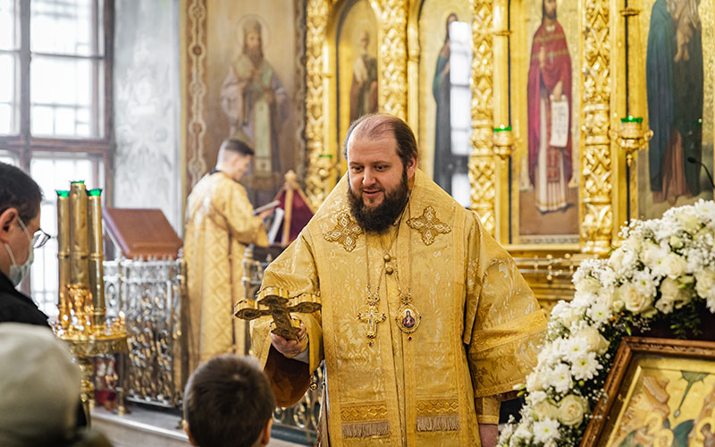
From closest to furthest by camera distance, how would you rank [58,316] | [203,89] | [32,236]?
[32,236] < [58,316] < [203,89]

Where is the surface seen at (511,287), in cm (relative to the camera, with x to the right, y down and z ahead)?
(52, 22, 325)

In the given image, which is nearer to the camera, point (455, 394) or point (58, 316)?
point (455, 394)

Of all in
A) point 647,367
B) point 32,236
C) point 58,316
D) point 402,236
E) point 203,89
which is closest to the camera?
point 647,367

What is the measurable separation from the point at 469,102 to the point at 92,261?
469 cm

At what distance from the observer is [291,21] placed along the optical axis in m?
11.1

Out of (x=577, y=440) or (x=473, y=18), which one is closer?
(x=577, y=440)

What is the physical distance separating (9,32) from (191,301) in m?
5.02

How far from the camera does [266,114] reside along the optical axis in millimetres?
10906

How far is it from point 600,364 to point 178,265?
672 cm

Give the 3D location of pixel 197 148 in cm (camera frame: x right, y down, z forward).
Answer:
(-179, -84, 1077)

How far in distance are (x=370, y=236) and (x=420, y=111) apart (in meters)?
6.08

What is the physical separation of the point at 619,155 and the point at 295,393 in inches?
187

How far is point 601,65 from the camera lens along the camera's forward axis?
292 inches

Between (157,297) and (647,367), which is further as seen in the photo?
(157,297)

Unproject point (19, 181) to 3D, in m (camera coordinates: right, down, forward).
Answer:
(-0.95, -0.12, 2.70)

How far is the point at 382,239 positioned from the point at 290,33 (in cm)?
805

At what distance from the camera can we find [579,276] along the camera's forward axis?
2.49 meters

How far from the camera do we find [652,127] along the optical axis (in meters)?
7.21

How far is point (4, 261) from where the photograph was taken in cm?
267

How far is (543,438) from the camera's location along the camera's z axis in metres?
2.29

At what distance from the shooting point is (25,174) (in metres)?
2.74

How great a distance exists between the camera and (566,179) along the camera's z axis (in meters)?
7.91
